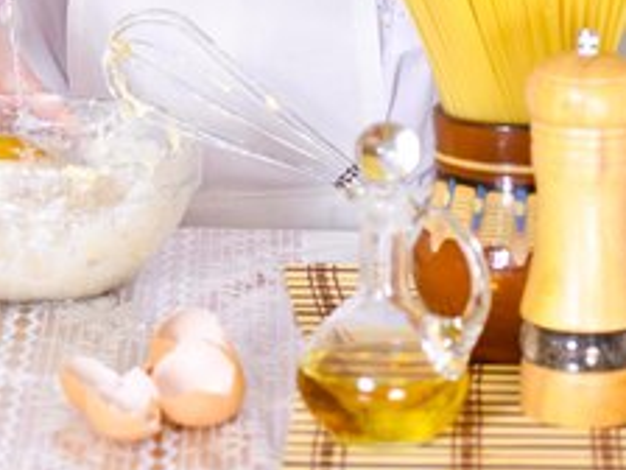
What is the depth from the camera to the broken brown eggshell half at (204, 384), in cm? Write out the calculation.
Edge pixels: (153, 384), (245, 384)
Real size across the line of sight ≈ 5.0 cm
Size in pixels = 245 − 153 = 92 px
Focal length ≈ 4120 px
Depth = focal length × real size ÷ size in pixels = 4120 × 5.0 ÷ 92 = 223.9 cm
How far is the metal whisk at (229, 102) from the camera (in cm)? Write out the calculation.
Edge pixels: (109, 37), (356, 174)
Real size across the line of sight ≈ 20.4 cm
Size in pixels = √((356 − 109)² + (174 − 37)²) = 282 px
Depth = focal length × real size ÷ size in pixels = 4120 × 20.4 ÷ 282 = 298.0 cm
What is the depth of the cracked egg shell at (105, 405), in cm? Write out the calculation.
Edge pixels: (63, 395), (158, 395)
Real size across the line of sight ≈ 5.1 cm
Size in pixels = 158 − 63 = 95 px
Depth = focal length × real size ÷ size in pixels = 4120 × 5.1 ÷ 95 = 221.2 cm
